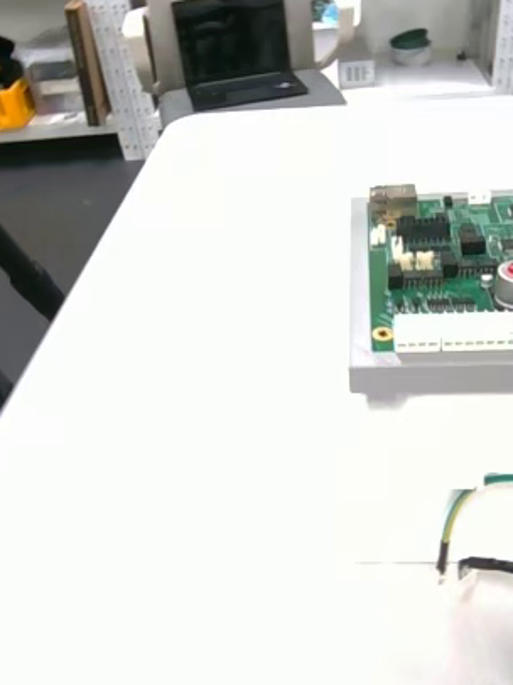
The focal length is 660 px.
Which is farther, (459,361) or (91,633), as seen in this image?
(91,633)

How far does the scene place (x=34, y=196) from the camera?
97.40 inches

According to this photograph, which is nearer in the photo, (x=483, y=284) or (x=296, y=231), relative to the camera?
(x=483, y=284)

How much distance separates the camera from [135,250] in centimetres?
69.9

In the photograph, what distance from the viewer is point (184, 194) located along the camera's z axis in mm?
799

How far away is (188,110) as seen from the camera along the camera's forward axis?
5.736 ft

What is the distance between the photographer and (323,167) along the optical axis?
2.689 ft

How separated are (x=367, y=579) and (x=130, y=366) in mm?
270

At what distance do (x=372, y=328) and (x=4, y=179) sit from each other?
8.526 feet

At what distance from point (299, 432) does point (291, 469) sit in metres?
0.04

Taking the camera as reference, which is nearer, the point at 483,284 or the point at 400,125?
the point at 483,284

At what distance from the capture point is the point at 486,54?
8.329 feet

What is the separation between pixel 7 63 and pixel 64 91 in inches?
9.08

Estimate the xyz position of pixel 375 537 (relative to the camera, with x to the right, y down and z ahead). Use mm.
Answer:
(70, 115, 381)

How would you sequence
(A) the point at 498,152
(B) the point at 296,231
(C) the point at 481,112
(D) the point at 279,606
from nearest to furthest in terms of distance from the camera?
(D) the point at 279,606, (B) the point at 296,231, (A) the point at 498,152, (C) the point at 481,112

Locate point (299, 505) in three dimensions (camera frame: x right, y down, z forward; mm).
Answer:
(27, 102, 408)

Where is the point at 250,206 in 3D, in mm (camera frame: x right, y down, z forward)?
(-6, -151, 755)

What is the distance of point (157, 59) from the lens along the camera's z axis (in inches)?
72.19

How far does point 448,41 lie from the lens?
2.70 meters

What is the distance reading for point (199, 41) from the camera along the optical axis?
182.3 cm

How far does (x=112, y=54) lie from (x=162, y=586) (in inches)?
94.06

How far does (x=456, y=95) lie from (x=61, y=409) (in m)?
2.31

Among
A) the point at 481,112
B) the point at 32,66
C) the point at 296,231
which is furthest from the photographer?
the point at 32,66
